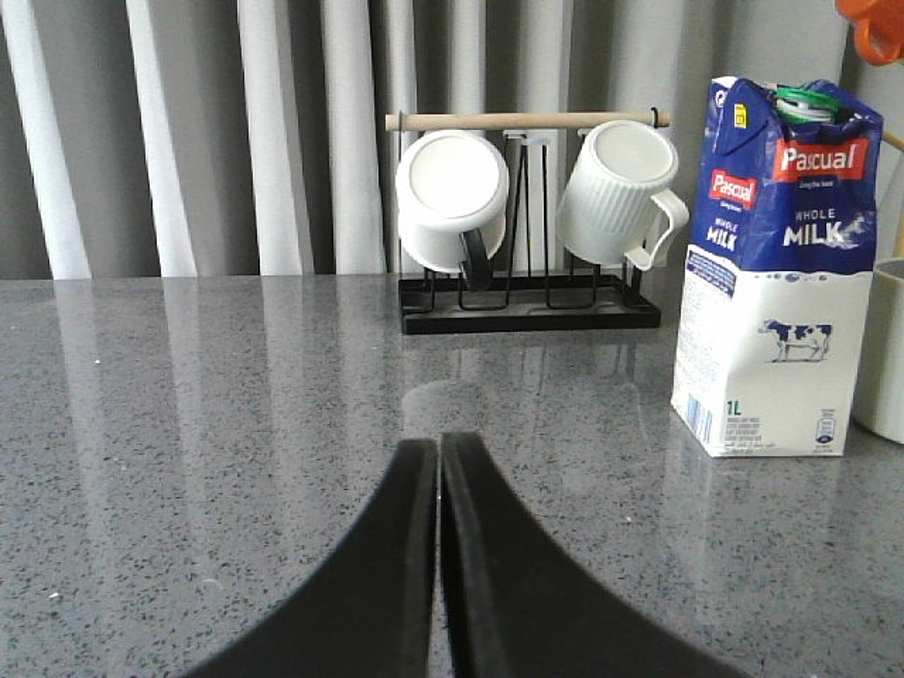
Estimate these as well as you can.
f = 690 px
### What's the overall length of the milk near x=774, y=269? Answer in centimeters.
I'd guess 19.5 centimeters.

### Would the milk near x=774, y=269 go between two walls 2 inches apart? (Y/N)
N

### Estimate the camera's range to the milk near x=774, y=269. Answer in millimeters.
It's 346 millimeters away.

